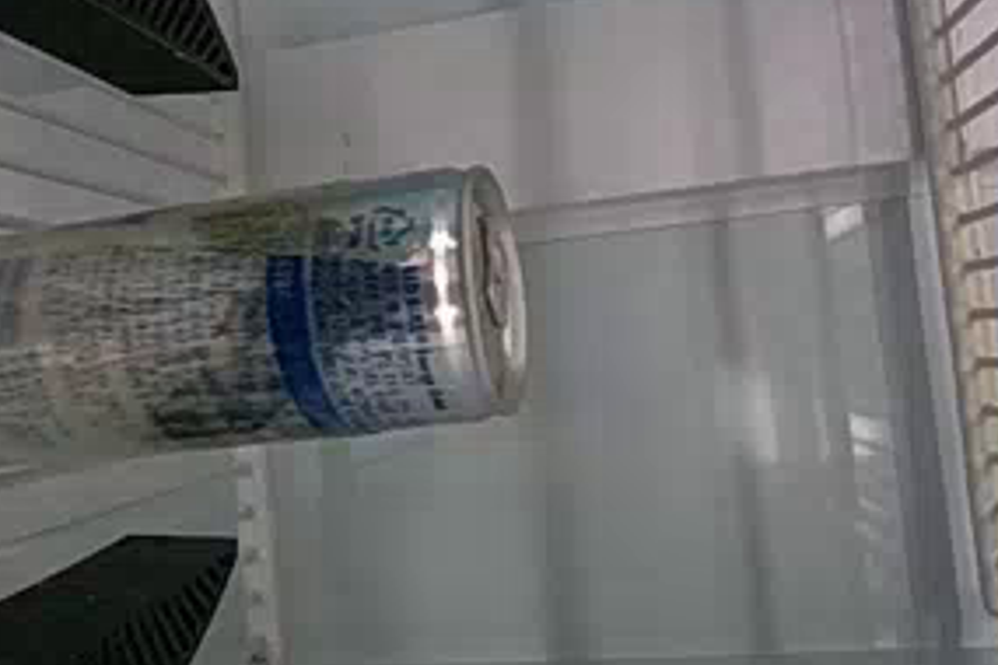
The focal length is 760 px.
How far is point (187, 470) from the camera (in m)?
0.296
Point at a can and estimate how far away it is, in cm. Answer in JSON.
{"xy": [295, 316], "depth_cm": 13.9}
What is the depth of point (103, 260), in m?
0.149
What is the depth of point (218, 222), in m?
0.151
